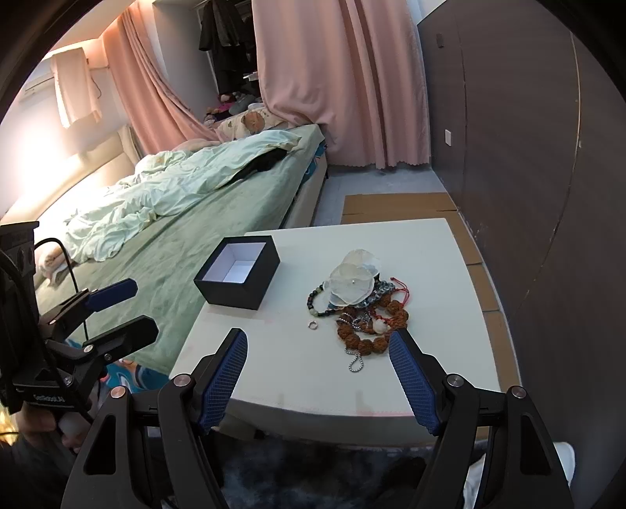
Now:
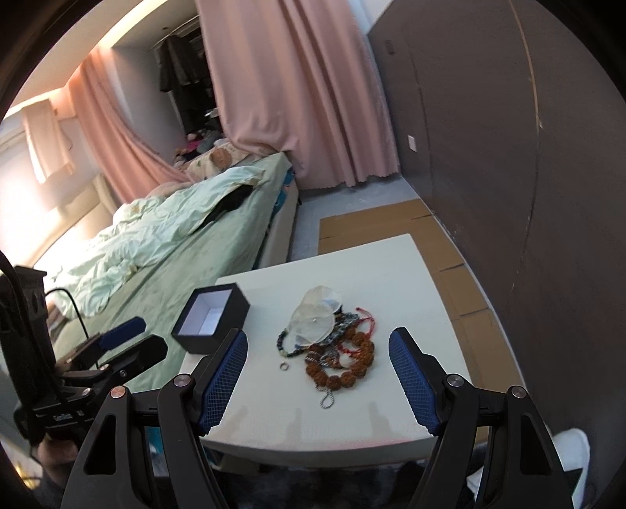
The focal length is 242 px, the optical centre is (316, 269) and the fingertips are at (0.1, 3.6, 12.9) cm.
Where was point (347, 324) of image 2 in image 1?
[384, 291]
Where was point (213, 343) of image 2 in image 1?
[240, 293]
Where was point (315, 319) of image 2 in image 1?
[354, 281]
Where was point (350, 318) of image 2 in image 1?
[386, 286]
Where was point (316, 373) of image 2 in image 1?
[348, 335]
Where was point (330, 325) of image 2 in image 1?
[368, 288]
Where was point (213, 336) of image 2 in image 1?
[242, 285]
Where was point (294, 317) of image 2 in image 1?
[332, 276]
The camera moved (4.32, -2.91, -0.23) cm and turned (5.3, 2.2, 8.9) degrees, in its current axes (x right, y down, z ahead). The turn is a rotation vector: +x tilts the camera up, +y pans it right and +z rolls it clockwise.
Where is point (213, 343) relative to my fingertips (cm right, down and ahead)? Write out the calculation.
In image 1: (240, 293)
Lens distortion: too large to triangulate
Depth by eye: about 33.0 cm
Right of the camera: about -15.6 cm
Down from the camera: about 11.1 cm
Offset = (right, down, depth) - fingertips = (-15.6, 11.1, 33.0) - (0.1, 3.6, 12.9) = (-15.7, 7.5, 20.1) cm
Between the fingers? no
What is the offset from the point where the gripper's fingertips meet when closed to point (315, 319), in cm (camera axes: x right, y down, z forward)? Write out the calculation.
In image 1: (354, 281)
Lens distortion: small
Corrected for the turn = (354, 281) rotated by (-5.3, -2.2, -8.9) degrees = (348, 298)
Shift in x = 348 - 315 = 33 px
Pixels from centre = 348 - 316 = 32 px
Depth = (focal length * move right - pixels from centre * move ahead) / shift = (242 * 4.32 - 32 * (-0.23)) / 33 = (1045.44 - (-7.36)) / 33 = 1052.8 / 33 = 31.9 cm
Right of the camera = (x - centre x) * depth / focal length = (315 - 316) * 31.9 / 242 = -0.1 cm
Down from the camera = (y - centre y) * depth / focal length = (319 - 269) * 31.9 / 242 = 6.6 cm
Offset = (right, down, depth) - fingertips = (-0.1, 6.6, 31.9) - (0.1, 3.6, 12.9) = (-0.2, 3.0, 19.0) cm
Between the fingers? no
